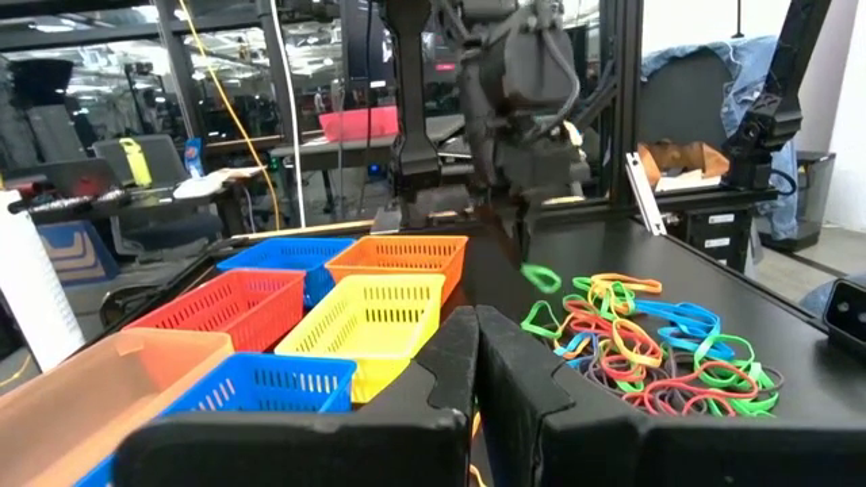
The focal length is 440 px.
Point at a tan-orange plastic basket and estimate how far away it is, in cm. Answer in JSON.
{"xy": [428, 254], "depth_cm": 59.0}
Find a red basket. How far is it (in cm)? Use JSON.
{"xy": [248, 318], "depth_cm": 41.7}
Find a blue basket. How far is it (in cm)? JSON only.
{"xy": [290, 254], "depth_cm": 65.1}
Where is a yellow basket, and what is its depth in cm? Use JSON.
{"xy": [371, 323], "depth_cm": 47.8}
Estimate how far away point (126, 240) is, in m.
2.825
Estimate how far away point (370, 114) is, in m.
1.084
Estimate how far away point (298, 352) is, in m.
0.373
